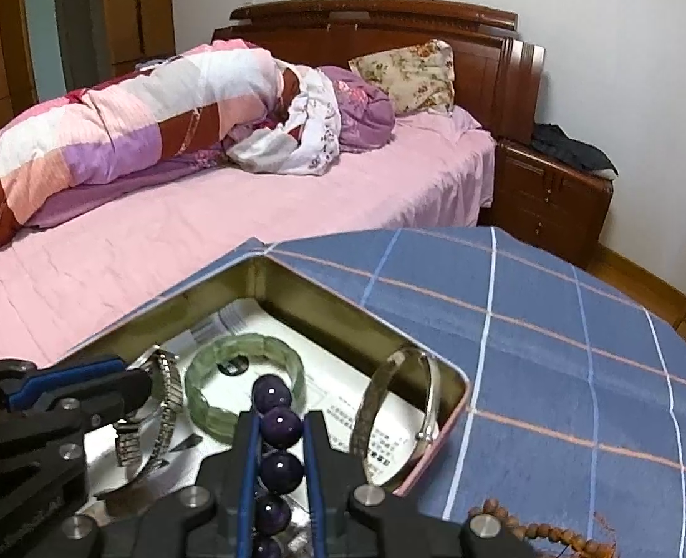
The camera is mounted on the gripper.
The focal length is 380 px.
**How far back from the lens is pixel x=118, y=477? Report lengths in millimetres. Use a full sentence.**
The estimated depth of pixel x=118, y=477 from the camera is 139 millimetres.

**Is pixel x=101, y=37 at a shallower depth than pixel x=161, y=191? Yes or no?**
No

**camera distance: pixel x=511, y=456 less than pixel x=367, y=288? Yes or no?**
Yes

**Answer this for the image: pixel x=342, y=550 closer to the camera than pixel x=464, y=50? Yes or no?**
Yes

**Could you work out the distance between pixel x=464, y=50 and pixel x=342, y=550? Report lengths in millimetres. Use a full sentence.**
The vector from pixel x=464, y=50 to pixel x=342, y=550 has a length of 1904 millimetres.

